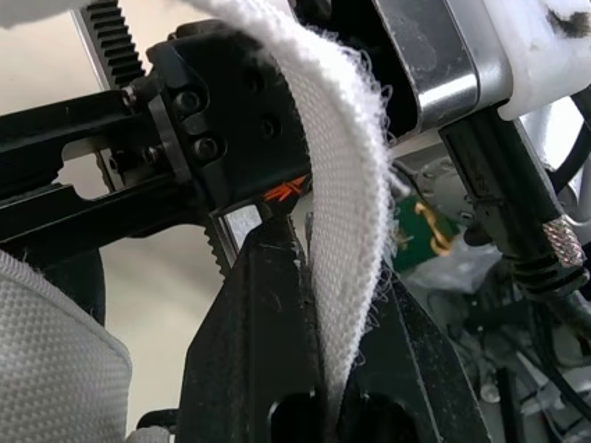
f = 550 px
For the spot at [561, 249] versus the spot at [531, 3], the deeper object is the spot at [561, 249].
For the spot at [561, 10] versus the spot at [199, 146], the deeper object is the spot at [199, 146].
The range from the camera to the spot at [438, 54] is 73 mm.
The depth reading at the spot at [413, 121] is 77 mm.
